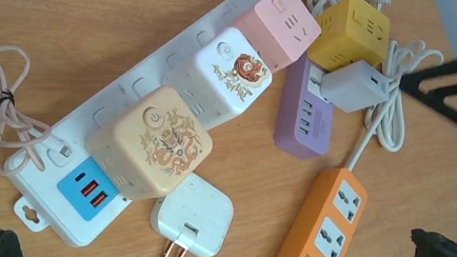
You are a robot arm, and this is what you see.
Input: In image pixel coordinates, with x growing rightward, does the white oblong charger block @ (352, 84) have a larger x value than the cream cube adapter?
Output: yes
Input: If the image were rotated 180 degrees, which side of the purple socket bar would the loose white square plug be on, left or right?
Output: right
Input: If the camera's far clipping plane were pulled steadily inward, which of the cream cube adapter or the white oblong charger block @ (352, 84) would get clipped first?
Output: the white oblong charger block
Input: Suppose a radar at the camera lens pinged once. Would the echo off the white oblong charger block @ (352, 84) arrive after the echo off the cream cube adapter?
Output: yes
Input: If you swept your eyes down from the top edge of the picture, which of the cream cube adapter or the loose white square plug would you come to first?
Output: the cream cube adapter
Input: If this image loads line by line from the bottom up, which of the long white power strip or the loose white square plug appears on screen first?
Output: the loose white square plug
